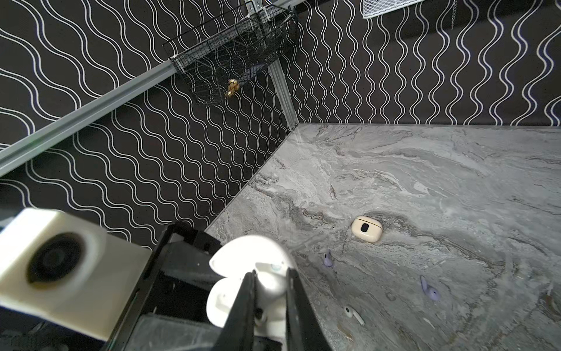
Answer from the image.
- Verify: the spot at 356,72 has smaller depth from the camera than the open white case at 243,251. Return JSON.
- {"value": false}
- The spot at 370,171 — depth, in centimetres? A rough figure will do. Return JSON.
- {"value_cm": 52}
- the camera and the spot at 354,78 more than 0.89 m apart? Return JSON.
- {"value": false}
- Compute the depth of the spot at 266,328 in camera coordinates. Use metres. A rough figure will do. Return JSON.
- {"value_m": 0.09}
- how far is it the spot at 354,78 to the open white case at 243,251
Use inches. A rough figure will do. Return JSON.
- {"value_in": 27}
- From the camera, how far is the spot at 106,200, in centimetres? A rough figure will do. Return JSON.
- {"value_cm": 46}
